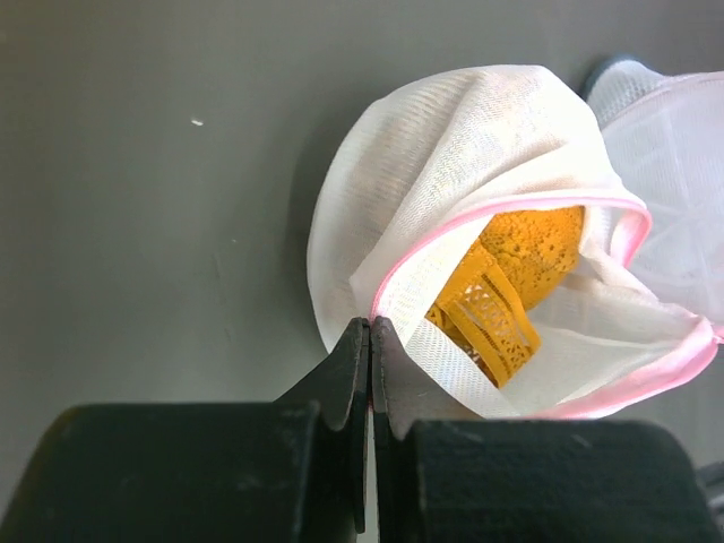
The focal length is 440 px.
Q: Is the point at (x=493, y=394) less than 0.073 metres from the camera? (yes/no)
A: No
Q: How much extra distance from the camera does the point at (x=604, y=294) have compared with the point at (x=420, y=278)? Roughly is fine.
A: 0.06 metres
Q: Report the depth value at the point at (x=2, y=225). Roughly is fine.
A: 0.15 metres
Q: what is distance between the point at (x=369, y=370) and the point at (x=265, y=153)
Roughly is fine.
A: 0.14 metres
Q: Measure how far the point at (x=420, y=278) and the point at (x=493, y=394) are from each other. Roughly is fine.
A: 0.06 metres
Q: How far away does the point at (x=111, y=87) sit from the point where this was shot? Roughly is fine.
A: 0.17 metres
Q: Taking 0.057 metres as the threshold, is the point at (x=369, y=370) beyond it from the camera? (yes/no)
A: Yes
